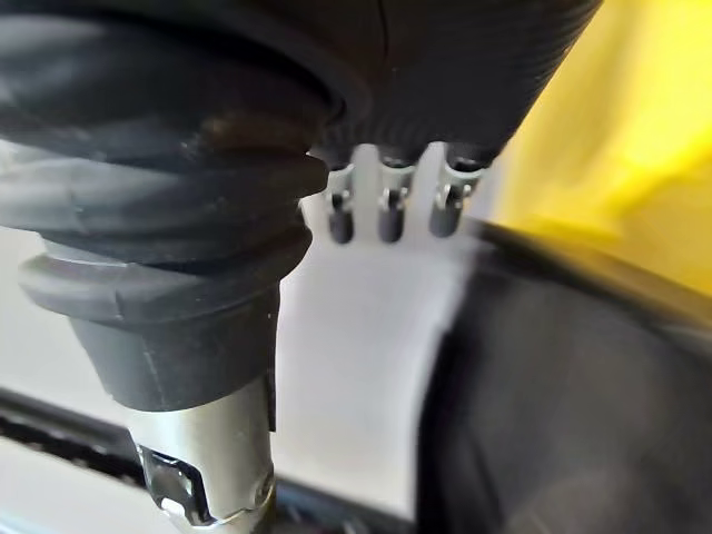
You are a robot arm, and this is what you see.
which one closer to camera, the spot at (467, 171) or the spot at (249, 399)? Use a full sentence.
Comparing the spot at (467, 171) and the spot at (249, 399), the smaller distance from the camera belongs to the spot at (249, 399).
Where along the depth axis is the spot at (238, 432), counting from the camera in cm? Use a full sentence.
The camera sees the spot at (238, 432) at a depth of 7.6 cm.
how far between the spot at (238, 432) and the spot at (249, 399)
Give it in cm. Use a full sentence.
The actual distance between the spot at (238, 432) and the spot at (249, 399) is close to 0.9 cm.
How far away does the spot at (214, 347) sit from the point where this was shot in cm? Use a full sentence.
The camera is separated from the spot at (214, 347) by 6.4 cm.
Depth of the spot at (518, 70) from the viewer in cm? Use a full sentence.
The range from the camera to the spot at (518, 70) is 6.8 cm.
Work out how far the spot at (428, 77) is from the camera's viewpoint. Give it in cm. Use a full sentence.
The camera depth at the spot at (428, 77) is 6.7 cm.
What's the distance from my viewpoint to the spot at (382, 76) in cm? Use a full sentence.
The camera sees the spot at (382, 76) at a depth of 6.3 cm.
